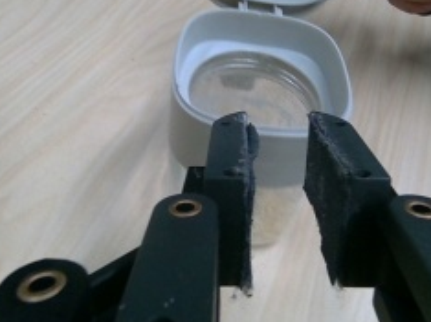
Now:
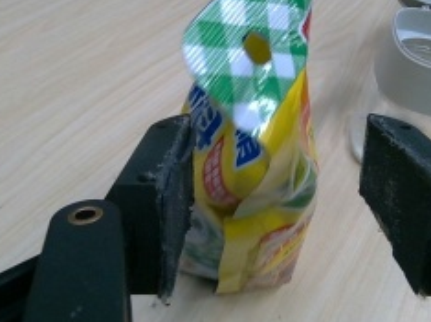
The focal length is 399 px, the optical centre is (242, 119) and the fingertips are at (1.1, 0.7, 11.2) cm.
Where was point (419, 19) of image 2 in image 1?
[232, 25]
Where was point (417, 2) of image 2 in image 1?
out of view
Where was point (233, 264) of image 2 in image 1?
out of view
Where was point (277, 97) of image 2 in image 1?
out of view
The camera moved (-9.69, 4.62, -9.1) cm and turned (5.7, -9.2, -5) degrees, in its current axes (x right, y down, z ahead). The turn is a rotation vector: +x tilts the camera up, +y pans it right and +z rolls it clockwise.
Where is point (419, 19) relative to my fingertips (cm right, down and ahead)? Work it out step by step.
In image 1: (232, 25)
Lens distortion: small
Without the rotation = (232, 25) rotated by (-5.7, 9.2, 5) degrees = (302, 68)
Parallax in x = 302 - 419 = -117 px
Pixels from centre = 302 - 242 = 60 px
Depth = (focal length · move right - pixels from centre · move ahead) / parallax = (399 · (-9.69) - 60 · (-9.1)) / (-117) = (-3866.31 - (-546)) / (-117) = -3320.31 / (-117) = 28.4 cm
Right of the camera = (x - centre x) · depth / focal length = (419 - 242) · 28.4 / 399 = 12.6 cm
Down from the camera = (y - centre y) · depth / focal length = (19 - 119) · 28.4 / 399 = -7.1 cm
From the fingertips = (right, down, depth) - fingertips = (12.6, -7.1, 28.4) - (1.1, 0.7, 11.2) = (11.5, -7.8, 17.2) cm
Between the fingers? no
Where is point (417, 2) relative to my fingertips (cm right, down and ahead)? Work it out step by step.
In image 1: out of view, so can't triangulate
Estimated depth ≈ 28.7 cm
Right of the camera = (x - centre x) · depth / focal length = (417 - 242) · 28.7 / 399 = 12.6 cm
Down from the camera = (y - centre y) · depth / focal length = (2 - 119) · 28.7 / 399 = -8.4 cm
From the fingertips = (right, down, depth) - fingertips = (12.6, -8.4, 28.7) - (1.1, 0.7, 11.2) = (11.5, -9.1, 17.5) cm
Between the fingers? no
